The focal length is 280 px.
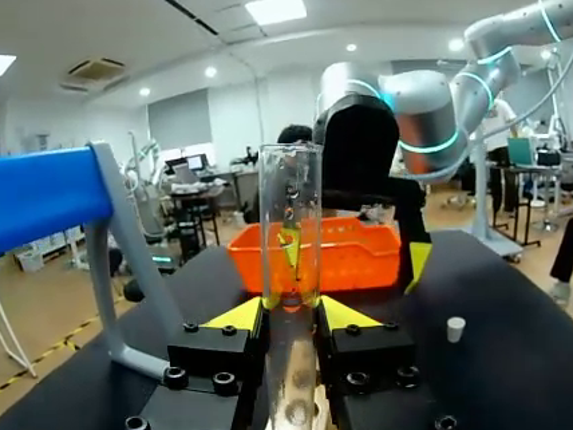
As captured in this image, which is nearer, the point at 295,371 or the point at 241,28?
the point at 295,371

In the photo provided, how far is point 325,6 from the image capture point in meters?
2.585

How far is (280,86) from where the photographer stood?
4.962 meters

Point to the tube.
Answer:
(291, 221)

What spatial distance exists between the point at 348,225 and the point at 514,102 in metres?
6.273

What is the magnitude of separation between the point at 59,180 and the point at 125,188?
0.068 metres

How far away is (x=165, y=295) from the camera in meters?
0.244

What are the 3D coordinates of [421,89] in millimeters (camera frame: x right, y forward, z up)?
(184, 329, 169)

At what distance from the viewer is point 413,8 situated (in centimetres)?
256.3

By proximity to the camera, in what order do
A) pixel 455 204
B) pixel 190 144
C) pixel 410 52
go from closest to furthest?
pixel 455 204 → pixel 410 52 → pixel 190 144

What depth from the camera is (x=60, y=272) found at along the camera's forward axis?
258.7 cm

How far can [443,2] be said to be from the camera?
89.14 inches

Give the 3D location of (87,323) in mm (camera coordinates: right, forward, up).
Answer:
(-1464, 1621, -836)

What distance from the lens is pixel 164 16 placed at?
7.337 ft

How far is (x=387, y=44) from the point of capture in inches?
146.74

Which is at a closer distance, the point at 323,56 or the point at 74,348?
the point at 74,348

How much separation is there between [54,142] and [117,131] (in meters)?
1.611

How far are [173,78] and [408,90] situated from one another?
4869 millimetres
